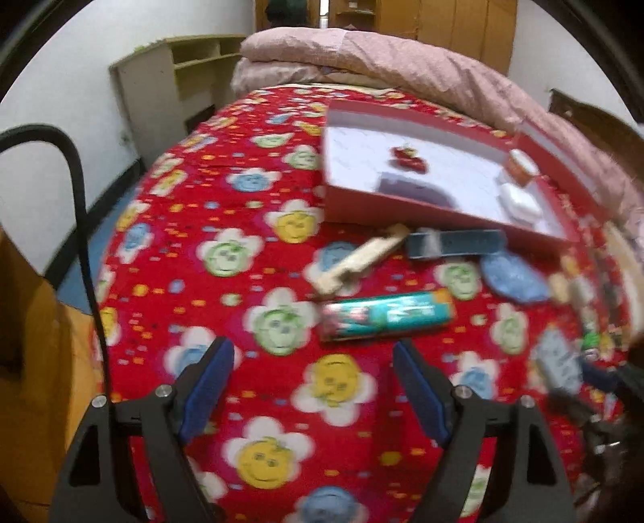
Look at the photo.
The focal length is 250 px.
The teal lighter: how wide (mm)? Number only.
21
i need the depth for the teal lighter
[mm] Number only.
129
